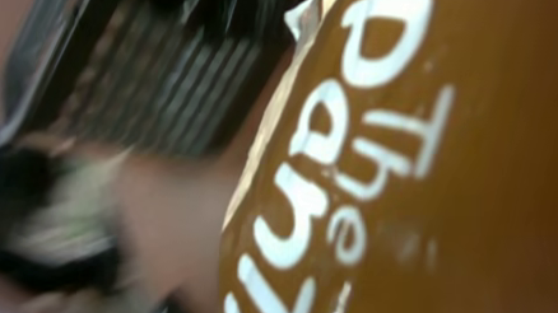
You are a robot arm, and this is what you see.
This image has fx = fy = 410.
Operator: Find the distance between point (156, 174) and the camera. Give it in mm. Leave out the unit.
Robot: 811
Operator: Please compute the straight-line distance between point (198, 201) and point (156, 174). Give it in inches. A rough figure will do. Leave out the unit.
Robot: 7
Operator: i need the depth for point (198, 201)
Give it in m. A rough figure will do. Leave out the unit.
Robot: 0.68
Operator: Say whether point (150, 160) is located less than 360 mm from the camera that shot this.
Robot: no
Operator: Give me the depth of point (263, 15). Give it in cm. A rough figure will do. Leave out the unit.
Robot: 34
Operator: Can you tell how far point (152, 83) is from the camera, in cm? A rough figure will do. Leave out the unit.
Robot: 51
